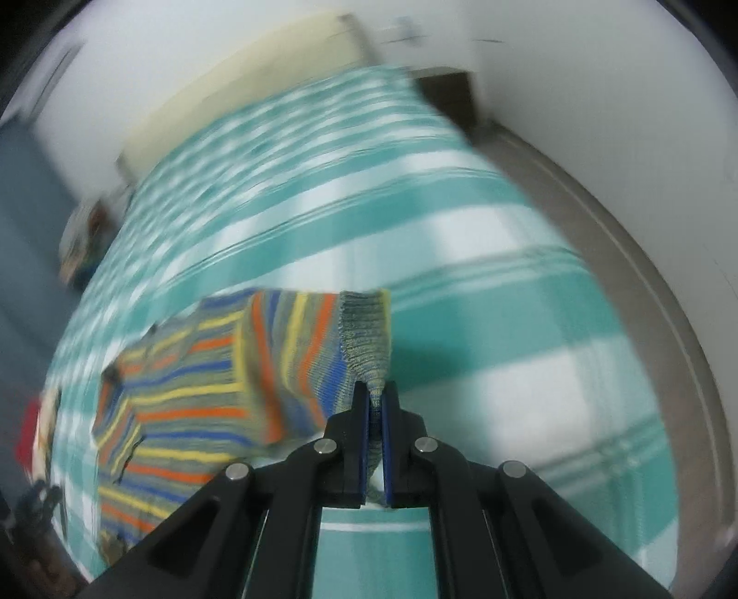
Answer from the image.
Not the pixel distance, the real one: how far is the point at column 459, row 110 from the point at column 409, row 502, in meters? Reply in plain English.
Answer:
Close to 1.553 metres.
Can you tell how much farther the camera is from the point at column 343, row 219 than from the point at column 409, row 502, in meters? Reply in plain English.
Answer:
Something like 0.286 metres.
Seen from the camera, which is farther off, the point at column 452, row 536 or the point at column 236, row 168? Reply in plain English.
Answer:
The point at column 236, row 168 sits farther back.
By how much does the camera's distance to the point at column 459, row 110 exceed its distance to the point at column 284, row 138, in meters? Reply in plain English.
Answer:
Something like 0.294 metres.
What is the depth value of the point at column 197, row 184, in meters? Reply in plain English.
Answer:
That's 0.895 metres.
